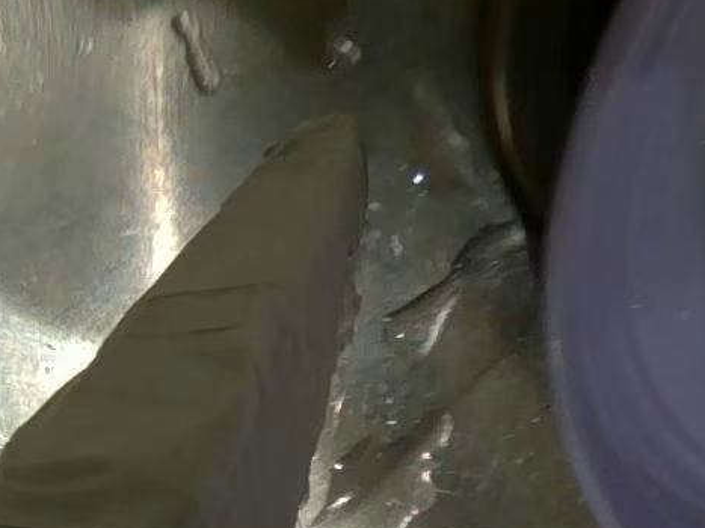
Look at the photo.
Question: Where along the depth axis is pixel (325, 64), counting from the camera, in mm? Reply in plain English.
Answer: 163 mm, roughly.

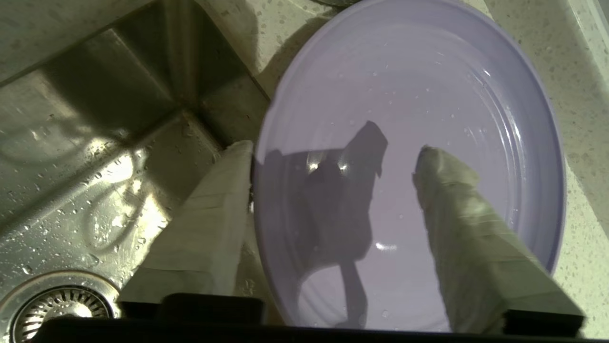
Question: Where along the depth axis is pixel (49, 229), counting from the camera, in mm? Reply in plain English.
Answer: 311 mm, roughly.

